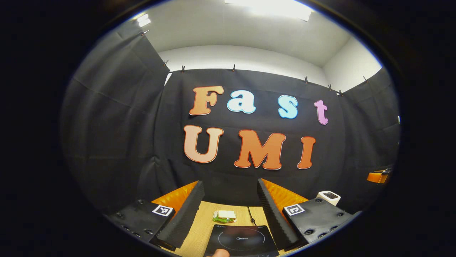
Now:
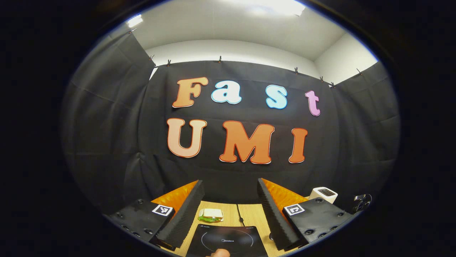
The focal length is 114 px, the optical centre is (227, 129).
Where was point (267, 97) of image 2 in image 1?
[279, 107]
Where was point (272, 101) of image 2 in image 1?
[284, 111]
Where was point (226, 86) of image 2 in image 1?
[240, 96]
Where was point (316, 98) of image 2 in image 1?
[324, 107]
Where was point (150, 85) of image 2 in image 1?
[166, 91]
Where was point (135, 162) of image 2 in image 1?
[150, 166]
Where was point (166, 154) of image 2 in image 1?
[183, 159]
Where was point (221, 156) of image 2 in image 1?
[235, 162]
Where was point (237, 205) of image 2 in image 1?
[248, 207]
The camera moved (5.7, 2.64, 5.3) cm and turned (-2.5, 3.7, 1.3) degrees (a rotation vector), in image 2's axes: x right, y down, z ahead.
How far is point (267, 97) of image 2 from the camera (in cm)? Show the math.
Same point in image 1: (279, 107)
Lens distortion: too large to triangulate
Estimated depth ≈ 78.8 cm
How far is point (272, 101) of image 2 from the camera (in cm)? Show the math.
Same point in image 1: (284, 111)
Lens distortion: too large to triangulate
Estimated depth ≈ 77.9 cm
